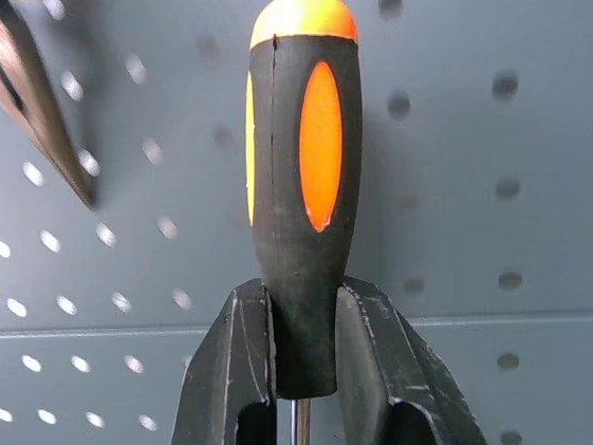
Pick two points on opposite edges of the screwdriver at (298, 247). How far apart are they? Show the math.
Actual span ≈ 1.9 cm
Edges: (256, 247), (349, 247)
Apparent span = 349 - 256 = 93 px
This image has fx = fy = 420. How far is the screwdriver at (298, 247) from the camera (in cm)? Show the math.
Depth = focal length × actual span / apparent span = 420 × 1.9 / 93 = 8.6 cm
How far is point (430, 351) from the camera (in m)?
0.07
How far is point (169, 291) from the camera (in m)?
0.14
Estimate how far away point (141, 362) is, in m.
0.15
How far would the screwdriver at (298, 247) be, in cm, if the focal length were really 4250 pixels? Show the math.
Depth = focal length × actual span / apparent span = 4250 × 1.9 / 93 = 86.8 cm
